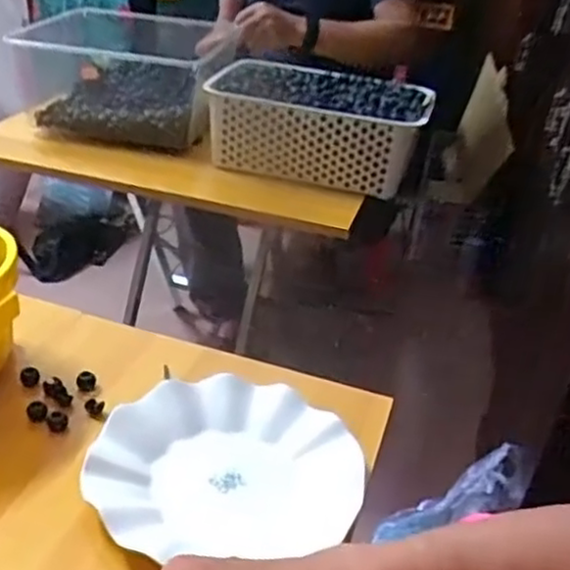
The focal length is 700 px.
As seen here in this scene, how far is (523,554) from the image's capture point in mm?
393

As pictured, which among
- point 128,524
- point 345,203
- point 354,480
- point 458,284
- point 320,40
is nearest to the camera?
point 128,524

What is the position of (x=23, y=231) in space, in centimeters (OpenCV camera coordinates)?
(-68.0, -13.8, 178.7)

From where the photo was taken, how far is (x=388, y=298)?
1.715m

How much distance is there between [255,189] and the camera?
0.997 metres

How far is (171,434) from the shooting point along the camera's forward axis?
521 millimetres

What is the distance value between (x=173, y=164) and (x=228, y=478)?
60.3 cm

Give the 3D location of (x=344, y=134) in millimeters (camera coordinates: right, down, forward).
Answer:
(79, -201, 956)

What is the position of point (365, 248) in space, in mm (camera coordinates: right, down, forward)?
(188, -85, 1666)

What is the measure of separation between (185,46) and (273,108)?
0.513 m

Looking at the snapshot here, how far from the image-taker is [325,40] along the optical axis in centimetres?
149.3

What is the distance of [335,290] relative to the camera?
1.641 m

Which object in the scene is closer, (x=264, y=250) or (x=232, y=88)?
(x=232, y=88)

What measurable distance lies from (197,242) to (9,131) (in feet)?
1.490

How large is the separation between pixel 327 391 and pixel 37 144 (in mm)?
684

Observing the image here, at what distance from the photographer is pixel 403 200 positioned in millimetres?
1940

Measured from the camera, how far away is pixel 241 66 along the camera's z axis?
111.9 centimetres

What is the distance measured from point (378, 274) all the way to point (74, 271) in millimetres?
768

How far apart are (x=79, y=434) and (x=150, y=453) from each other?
0.221 ft

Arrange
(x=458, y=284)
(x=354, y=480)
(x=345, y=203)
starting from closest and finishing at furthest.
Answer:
(x=354, y=480) < (x=345, y=203) < (x=458, y=284)

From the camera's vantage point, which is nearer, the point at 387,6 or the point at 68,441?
the point at 68,441

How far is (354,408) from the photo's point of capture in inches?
23.99

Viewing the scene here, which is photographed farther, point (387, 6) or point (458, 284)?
point (458, 284)
